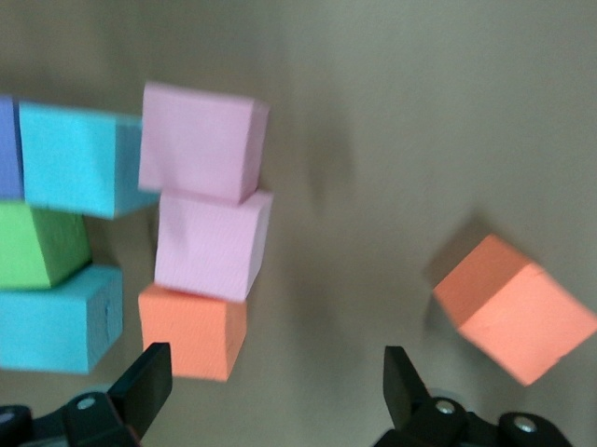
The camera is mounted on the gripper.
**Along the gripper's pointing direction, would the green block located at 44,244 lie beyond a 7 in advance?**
no

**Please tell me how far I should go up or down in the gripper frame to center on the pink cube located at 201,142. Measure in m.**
up by 0.107 m

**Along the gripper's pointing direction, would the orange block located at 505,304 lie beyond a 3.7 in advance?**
no

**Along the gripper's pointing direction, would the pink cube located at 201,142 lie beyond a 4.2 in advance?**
no

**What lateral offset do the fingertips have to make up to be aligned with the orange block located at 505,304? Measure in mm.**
right by 134 mm

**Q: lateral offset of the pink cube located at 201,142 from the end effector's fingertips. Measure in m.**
left by 0.047 m

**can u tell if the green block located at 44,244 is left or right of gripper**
left

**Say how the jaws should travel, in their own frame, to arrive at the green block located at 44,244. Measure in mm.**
left by 160 mm, then up by 45 mm, then forward by 76 mm

